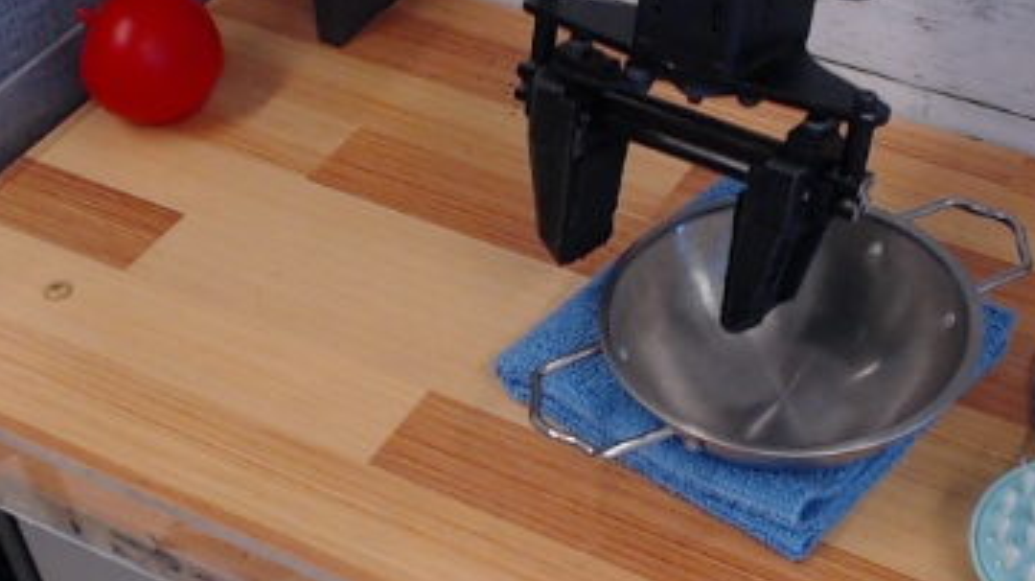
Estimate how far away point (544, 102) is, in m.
0.45
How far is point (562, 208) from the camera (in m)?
0.46
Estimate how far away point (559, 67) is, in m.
0.45
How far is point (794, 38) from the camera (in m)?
0.45
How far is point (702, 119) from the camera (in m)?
0.44
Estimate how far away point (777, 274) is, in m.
0.43
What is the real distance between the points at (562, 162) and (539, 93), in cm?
1.9
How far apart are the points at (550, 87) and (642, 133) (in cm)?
2.6
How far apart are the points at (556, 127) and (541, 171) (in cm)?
1.4
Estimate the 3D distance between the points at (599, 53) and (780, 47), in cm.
4.8
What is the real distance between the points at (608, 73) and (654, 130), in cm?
2.6
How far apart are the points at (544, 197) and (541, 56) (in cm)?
3.7
